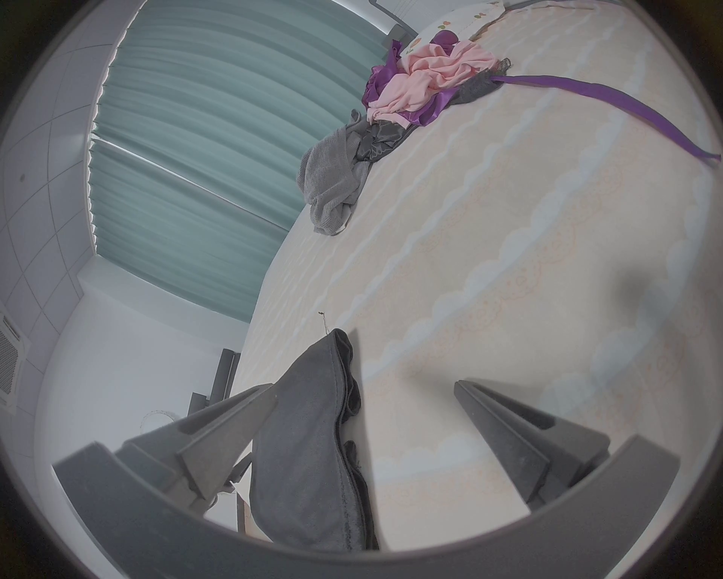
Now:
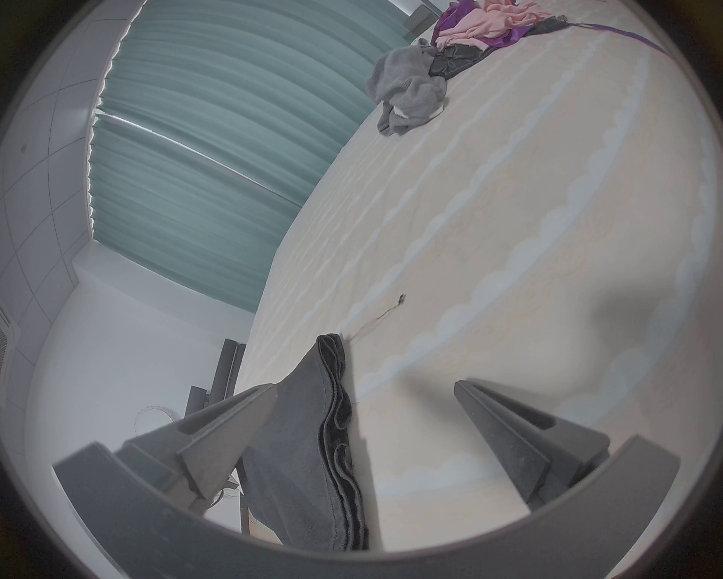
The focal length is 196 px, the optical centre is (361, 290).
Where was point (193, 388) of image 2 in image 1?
[194, 394]
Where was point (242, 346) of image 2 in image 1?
[238, 355]
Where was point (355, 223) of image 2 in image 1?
[287, 316]
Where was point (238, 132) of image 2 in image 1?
[225, 162]
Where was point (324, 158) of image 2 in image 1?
hidden
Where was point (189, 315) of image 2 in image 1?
[188, 326]
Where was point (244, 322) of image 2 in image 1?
[239, 332]
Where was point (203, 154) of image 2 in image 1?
[194, 182]
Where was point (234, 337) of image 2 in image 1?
[231, 347]
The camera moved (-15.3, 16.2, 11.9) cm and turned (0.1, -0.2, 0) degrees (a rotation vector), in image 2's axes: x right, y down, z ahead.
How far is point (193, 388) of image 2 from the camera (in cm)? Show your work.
Match in image 1: (194, 394)
Lens distortion: too large to triangulate
Depth by eye ≈ 145.3 cm
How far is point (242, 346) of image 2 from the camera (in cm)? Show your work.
Match in image 1: (238, 355)
Lens distortion: too large to triangulate
Depth by eye ≈ 207.4 cm
